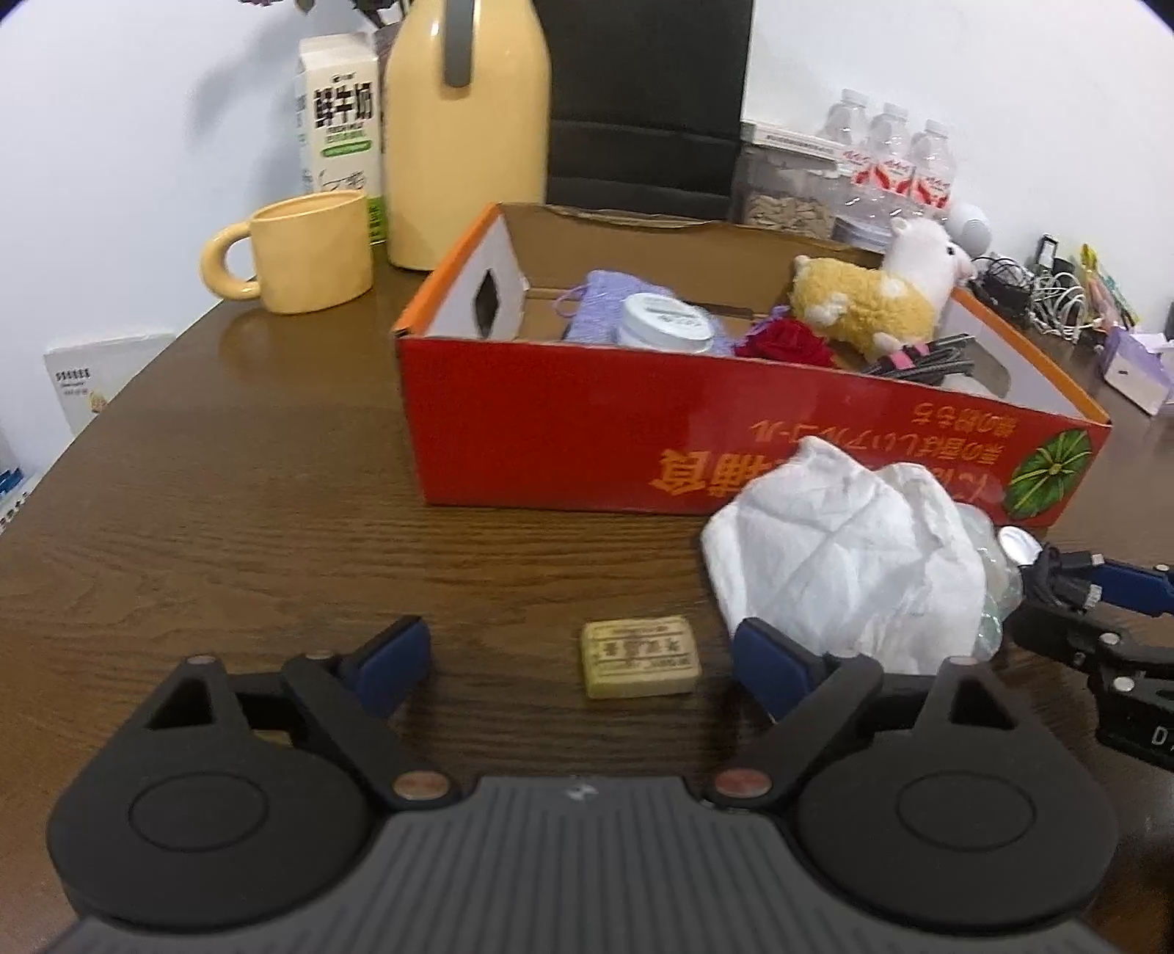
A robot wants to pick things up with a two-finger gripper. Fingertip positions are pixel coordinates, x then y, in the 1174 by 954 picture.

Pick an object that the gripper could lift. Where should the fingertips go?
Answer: [[630, 609], [643, 732]]

